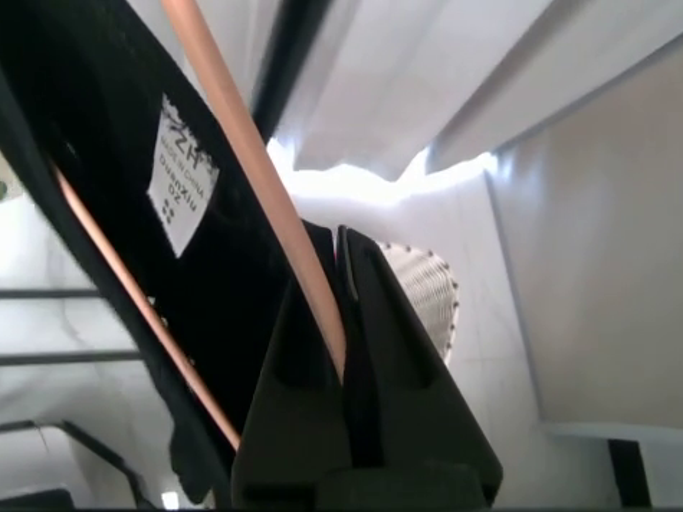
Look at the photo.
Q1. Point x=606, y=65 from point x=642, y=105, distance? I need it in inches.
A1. 4.5in

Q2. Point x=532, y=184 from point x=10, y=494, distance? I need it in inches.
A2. 52.0in

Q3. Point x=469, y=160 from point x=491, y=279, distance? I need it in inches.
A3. 13.7in

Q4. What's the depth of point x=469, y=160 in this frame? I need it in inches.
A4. 54.4in

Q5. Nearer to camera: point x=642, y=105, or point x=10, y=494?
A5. point x=10, y=494

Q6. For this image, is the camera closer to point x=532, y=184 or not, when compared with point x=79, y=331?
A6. no

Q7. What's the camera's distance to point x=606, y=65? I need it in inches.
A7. 41.7in

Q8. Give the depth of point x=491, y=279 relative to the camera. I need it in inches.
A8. 52.1in

